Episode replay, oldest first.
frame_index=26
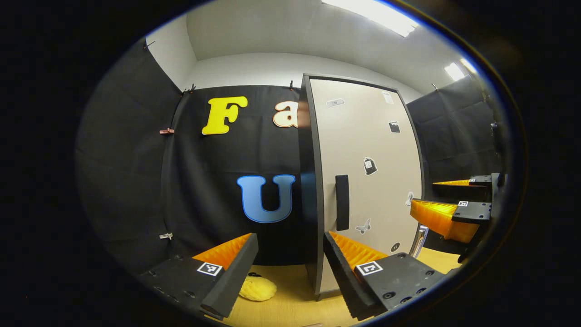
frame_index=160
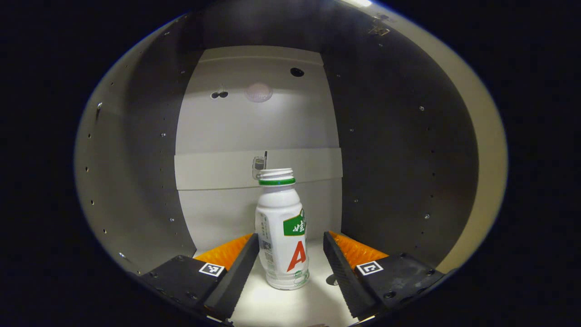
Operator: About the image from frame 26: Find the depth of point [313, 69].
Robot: about 107.4 cm
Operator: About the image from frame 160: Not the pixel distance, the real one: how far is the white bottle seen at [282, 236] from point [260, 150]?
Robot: about 18.3 cm
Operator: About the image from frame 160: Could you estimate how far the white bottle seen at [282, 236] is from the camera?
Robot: about 13.2 cm
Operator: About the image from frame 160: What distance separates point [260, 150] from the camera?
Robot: about 26.6 cm
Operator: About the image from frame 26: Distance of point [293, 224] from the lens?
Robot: about 75.4 cm
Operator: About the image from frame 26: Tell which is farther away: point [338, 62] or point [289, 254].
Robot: point [338, 62]
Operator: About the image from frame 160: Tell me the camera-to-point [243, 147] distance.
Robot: about 25.7 cm
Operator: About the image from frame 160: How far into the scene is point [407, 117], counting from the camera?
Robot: about 13.6 cm
